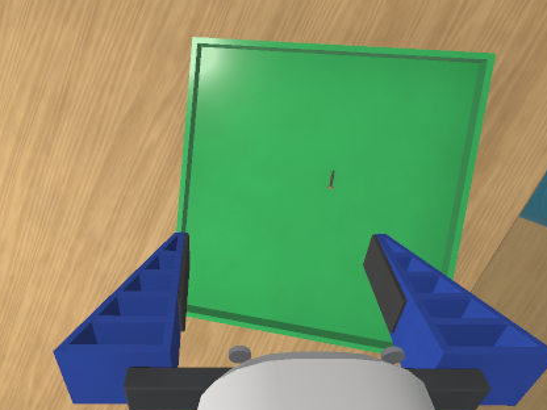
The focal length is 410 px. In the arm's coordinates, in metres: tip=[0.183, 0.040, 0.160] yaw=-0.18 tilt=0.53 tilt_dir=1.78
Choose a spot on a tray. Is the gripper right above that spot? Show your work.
Tray: pixel (285, 163)
Going straight down, the gripper lands at: (296, 180)
Gap right in the picture ≈ -0.010 m
Gap up in the picture ≈ 0.015 m
Picture right, in the arm's axes = (cos(yaw), sin(yaw)) = (cos(-0.18), sin(-0.18)) = (0.984, -0.179)
Picture up, in the arm's axes = (-sin(yaw), cos(yaw)) = (0.179, 0.984)
Move = gap right · picture right + gap up · picture up = -0.010 · (0.984, -0.179) + 0.015 · (0.179, 0.984) = (-0.007, 0.017) m
Goal = tip + move = (0.183, 0.040) + (-0.007, 0.017) = (0.176, 0.057) m
Distance to move = √((-0.007)² + 0.017²) = 0.018 m
Lined up (within 0.02 m)? 0.018 < 0.02, so yes
